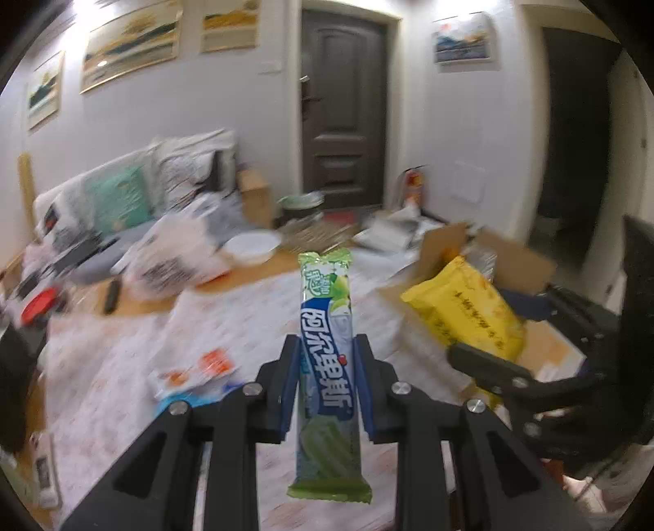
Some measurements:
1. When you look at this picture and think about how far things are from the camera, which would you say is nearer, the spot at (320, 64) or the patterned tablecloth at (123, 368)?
The patterned tablecloth at (123, 368).
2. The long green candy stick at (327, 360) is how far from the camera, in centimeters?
11.3 centimeters.
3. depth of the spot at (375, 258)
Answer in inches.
21.3 inches.
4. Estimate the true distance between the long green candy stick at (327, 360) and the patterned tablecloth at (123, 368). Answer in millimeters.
407 millimeters.
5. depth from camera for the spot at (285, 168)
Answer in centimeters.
170.7 centimeters.
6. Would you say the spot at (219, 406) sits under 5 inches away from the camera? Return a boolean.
True
